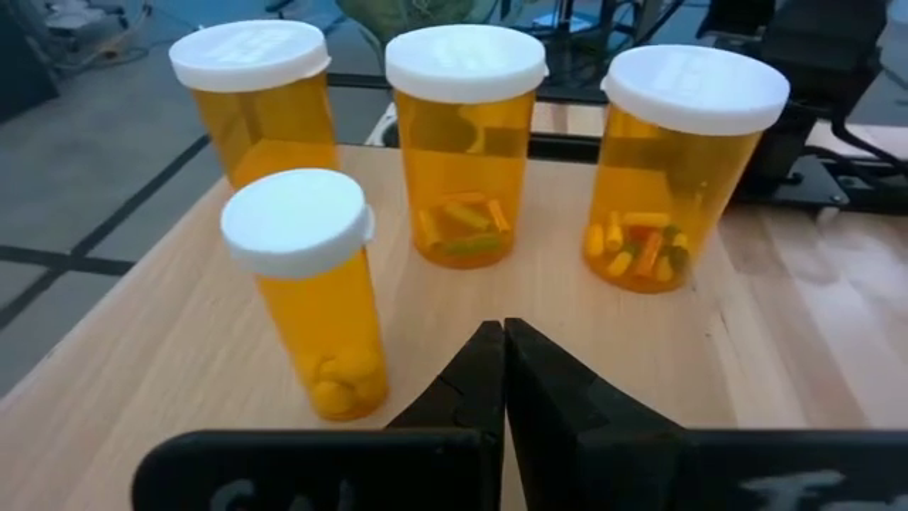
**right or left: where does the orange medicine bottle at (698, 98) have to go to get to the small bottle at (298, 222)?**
Left.

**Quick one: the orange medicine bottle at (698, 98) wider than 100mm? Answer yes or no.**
No.

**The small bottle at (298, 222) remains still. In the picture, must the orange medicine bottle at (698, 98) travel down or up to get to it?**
Down.

